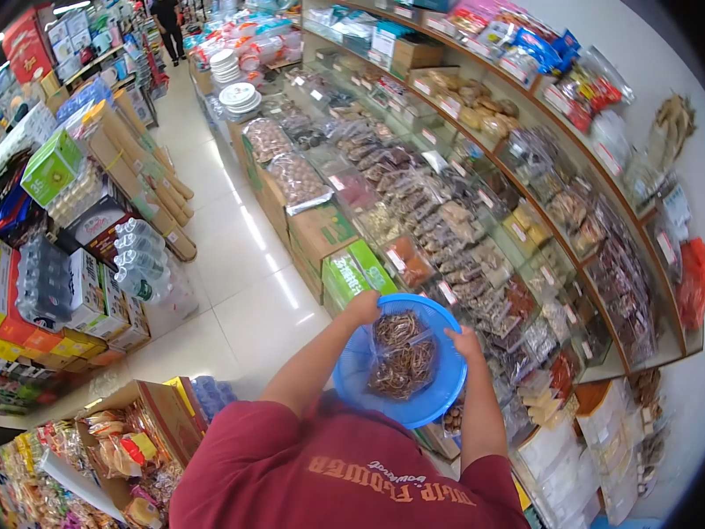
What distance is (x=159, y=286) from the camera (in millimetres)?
1191

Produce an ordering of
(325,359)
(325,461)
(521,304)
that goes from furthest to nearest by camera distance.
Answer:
(521,304) → (325,359) → (325,461)

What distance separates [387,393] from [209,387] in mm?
932

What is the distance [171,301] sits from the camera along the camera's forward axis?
1.320 meters

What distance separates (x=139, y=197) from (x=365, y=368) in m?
1.437

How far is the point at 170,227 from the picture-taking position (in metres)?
1.404

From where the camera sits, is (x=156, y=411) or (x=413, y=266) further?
(x=413, y=266)

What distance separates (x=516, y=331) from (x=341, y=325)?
0.718 metres

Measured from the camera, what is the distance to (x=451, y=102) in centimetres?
82.0

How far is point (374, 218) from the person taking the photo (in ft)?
3.670

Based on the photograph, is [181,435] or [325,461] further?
[181,435]

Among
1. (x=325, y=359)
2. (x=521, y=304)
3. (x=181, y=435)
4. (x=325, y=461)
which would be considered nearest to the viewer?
(x=325, y=461)

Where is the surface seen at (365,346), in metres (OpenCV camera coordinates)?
(0.039, 0.227, 0.732)

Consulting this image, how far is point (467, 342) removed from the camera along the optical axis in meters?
0.608

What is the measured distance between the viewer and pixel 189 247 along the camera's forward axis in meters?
1.631

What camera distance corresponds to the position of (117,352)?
128.5cm

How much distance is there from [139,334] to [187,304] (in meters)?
0.430

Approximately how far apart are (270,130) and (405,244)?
0.905m

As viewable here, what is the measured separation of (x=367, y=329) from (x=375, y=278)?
344 millimetres

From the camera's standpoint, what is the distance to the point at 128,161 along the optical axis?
39.62 inches

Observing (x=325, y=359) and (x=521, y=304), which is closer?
(x=325, y=359)

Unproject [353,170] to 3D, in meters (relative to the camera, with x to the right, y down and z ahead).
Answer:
(0.009, -0.449, 1.240)

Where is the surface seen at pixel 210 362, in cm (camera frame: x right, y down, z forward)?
(-105.3, 73.3, 172.2)
